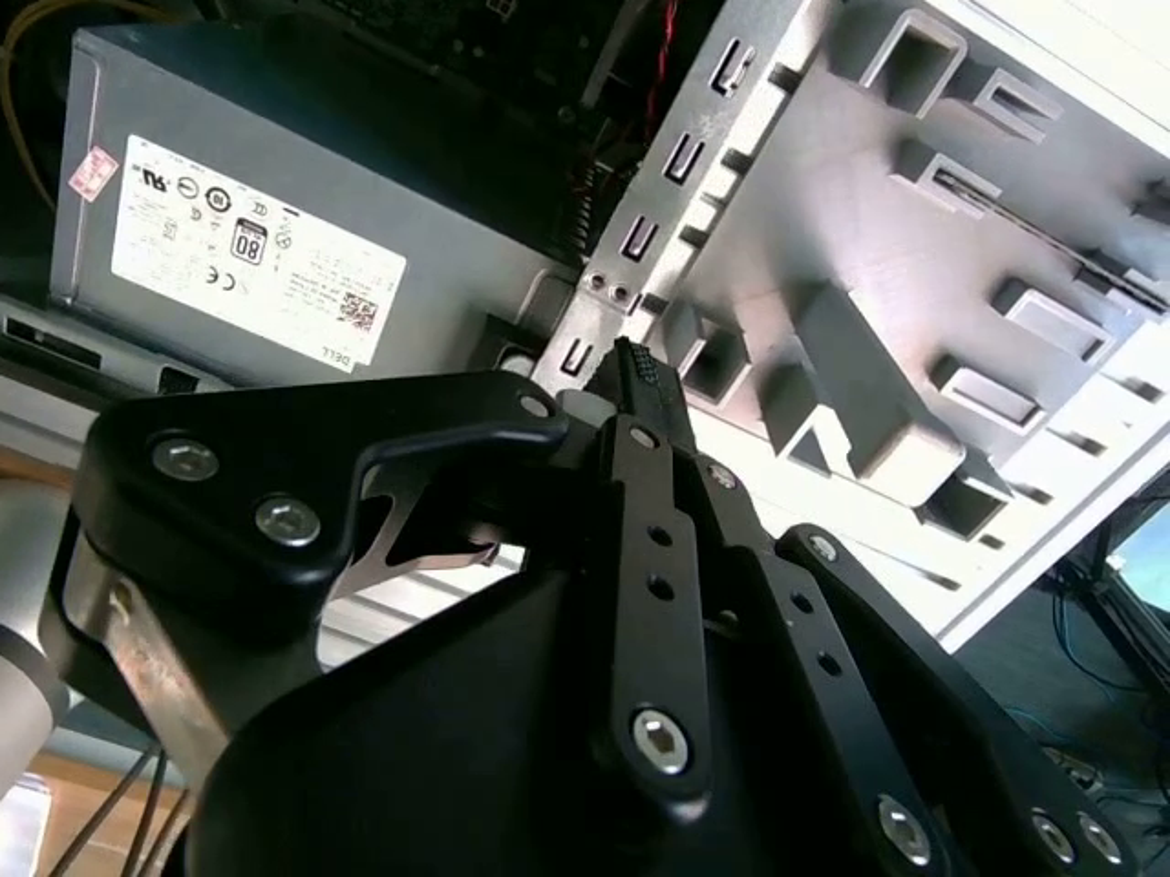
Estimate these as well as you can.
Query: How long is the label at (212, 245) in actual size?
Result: approximately 7.7 cm
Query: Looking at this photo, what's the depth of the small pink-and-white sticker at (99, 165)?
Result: approximately 19.2 cm
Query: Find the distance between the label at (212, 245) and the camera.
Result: approximately 20.3 cm
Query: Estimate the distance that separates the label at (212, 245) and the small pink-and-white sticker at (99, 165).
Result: approximately 3.3 cm
